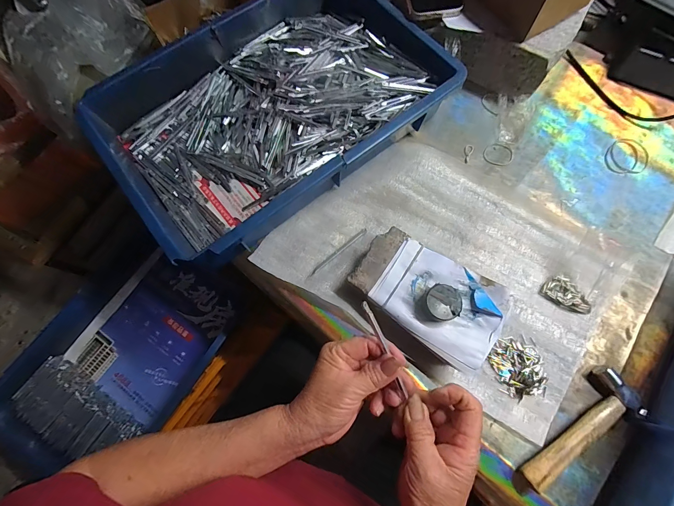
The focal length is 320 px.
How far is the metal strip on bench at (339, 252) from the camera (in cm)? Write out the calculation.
Endpoints: (309, 275), (366, 229)
Real span ≈ 9.7 cm
Span in pixels = sqrt((366 - 309)^2 + (275 - 229)^2) = 73 px
Distance from the camera = focal length * real span / span in pixels = 320 * 9.7 / 73 = 42.5 cm
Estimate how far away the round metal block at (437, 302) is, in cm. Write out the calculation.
Endpoints: (416, 303), (462, 303)
Real span ≈ 5.0 cm
Span in pixels = 462 - 416 = 46 px
Distance from the camera = focal length * real span / span in pixels = 320 * 5.0 / 46 = 34.8 cm
